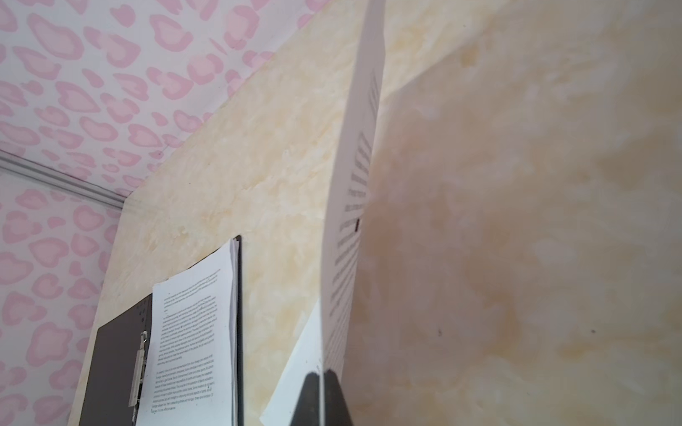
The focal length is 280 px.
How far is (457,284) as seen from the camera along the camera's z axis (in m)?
0.200

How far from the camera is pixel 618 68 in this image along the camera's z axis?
0.192m

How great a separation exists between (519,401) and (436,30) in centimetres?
29.3

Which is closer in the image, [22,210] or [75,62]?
[75,62]

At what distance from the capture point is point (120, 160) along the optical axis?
2.260 feet

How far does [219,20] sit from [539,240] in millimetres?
533

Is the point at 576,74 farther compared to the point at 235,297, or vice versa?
the point at 235,297

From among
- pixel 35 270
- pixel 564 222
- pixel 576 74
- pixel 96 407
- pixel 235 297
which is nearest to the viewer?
pixel 564 222

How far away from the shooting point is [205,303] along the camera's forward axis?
1.176 ft

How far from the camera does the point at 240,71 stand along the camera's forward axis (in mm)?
538

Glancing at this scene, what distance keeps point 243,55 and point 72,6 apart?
10.24 inches

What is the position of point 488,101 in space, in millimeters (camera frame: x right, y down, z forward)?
(113, -81, 233)

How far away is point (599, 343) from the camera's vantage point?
0.153 m

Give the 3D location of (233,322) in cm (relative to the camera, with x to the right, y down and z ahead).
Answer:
(-12.4, 11.9, 31.0)

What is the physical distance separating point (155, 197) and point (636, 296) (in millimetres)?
748

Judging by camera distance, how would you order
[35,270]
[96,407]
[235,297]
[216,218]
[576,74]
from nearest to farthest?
[576,74]
[235,297]
[216,218]
[96,407]
[35,270]

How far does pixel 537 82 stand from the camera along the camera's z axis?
0.711ft

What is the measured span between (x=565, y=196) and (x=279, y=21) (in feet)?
1.571

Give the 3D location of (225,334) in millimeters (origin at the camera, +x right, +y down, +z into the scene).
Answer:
(-132, 129, 304)

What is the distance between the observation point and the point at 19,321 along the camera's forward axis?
0.569m

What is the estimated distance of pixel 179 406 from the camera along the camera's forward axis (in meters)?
0.323

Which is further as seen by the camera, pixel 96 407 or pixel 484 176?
pixel 96 407

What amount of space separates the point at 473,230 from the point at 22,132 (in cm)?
91.2
